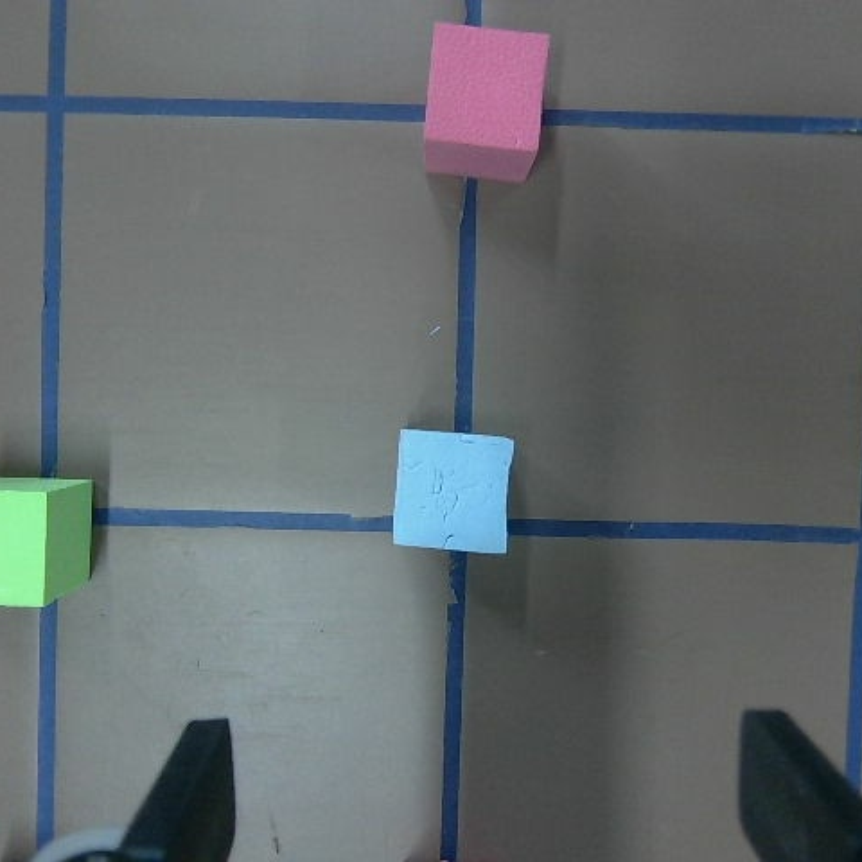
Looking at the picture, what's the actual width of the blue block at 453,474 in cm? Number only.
5.5
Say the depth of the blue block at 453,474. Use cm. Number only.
42.7
